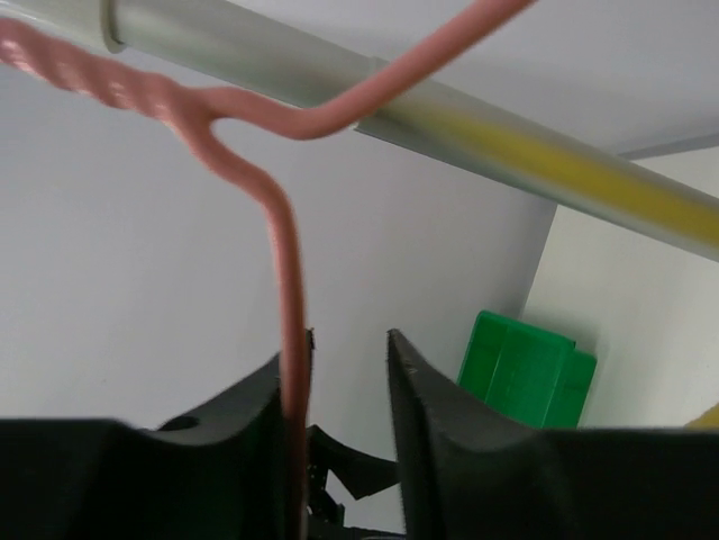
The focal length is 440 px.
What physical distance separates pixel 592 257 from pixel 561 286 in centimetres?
6.9

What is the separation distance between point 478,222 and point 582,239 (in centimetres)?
18.9

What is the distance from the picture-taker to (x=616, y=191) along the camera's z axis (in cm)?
14.8

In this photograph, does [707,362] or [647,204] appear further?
[707,362]

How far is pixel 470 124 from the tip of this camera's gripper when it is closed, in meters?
0.077

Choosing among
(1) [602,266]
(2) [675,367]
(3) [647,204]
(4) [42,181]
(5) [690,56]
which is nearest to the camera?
(3) [647,204]

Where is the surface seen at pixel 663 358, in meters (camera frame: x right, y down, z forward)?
(0.337, 0.093, 0.482)

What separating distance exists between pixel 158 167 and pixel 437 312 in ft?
1.755

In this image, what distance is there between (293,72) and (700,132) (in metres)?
0.583

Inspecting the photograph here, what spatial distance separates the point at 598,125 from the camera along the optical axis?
58.0cm

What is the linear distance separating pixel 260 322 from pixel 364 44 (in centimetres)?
46.0

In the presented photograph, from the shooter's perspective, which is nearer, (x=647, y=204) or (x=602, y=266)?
(x=647, y=204)

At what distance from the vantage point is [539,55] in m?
0.464

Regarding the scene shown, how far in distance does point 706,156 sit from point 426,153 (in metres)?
0.526

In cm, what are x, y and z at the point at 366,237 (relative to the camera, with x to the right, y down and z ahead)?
(1.3, -6.3, 77.1)

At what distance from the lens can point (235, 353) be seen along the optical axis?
756 millimetres

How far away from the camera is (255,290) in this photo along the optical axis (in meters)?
0.751

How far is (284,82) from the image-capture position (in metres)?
0.123

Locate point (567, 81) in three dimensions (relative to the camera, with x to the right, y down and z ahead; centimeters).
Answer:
(23.8, -21.9, 49.7)

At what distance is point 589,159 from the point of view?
0.474 feet

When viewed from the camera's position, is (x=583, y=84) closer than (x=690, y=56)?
No

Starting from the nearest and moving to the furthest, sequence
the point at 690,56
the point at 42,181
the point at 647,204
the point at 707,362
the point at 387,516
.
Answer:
the point at 647,204, the point at 690,56, the point at 707,362, the point at 42,181, the point at 387,516

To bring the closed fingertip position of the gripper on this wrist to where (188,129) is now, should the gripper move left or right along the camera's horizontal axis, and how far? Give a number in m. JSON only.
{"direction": "left", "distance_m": 0.039}

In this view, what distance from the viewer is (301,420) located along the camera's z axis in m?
0.101

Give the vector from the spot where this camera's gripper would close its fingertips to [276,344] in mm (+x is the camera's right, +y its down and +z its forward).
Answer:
(-140, 103, 617)

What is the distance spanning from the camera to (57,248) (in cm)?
69.3

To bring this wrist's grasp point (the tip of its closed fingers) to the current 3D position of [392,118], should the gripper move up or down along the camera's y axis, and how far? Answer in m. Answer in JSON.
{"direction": "up", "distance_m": 0.066}
